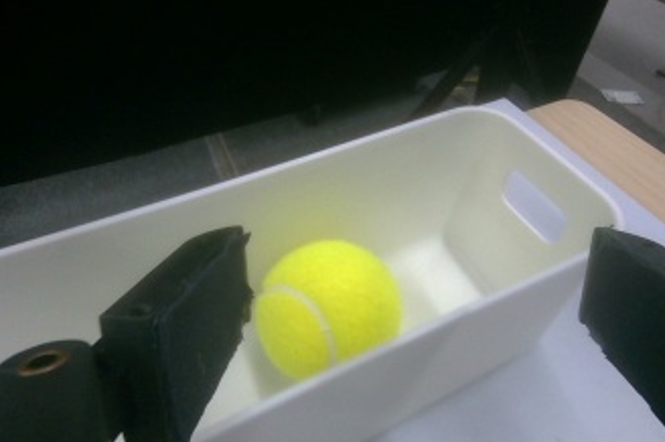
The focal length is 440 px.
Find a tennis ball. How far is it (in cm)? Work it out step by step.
Pixel: (327, 303)
Edges: (258, 332), (389, 274)
Size in pixels = √((389 - 258)² + (332 - 274)²) = 143 px
Real size ≈ 6.4 cm
Distance = focal length × real size / size in pixels = 440 × 6.4 / 143 = 19.7 cm
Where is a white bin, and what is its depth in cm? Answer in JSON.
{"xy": [451, 191], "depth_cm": 25.1}
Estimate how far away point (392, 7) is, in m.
1.054
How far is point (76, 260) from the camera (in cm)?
16.5
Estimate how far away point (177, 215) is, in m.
0.175
